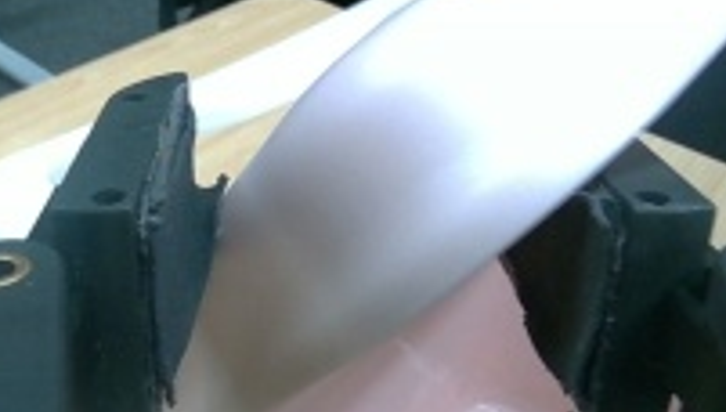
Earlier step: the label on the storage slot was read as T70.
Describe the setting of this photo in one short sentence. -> It appears to be indoors, with a light wood-grain tabletop in the background.
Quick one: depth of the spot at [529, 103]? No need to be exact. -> About 0.08 meters
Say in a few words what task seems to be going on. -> Gripping or handling an object
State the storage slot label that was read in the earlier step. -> The storage slot label was read as T70.
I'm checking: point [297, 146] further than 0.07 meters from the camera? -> Yes
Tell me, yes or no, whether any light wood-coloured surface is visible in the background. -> Yes, there is.
